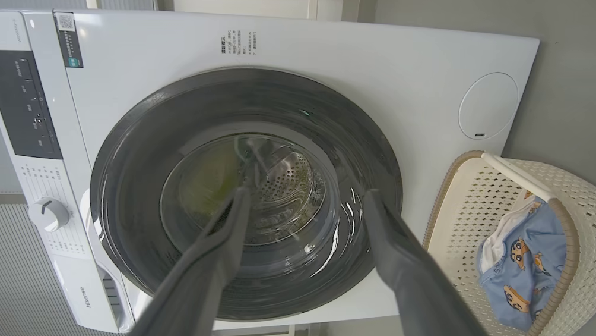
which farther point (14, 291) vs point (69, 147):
point (14, 291)
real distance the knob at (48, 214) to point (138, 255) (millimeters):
140
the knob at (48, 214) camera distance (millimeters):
424
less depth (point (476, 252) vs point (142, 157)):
point (142, 157)
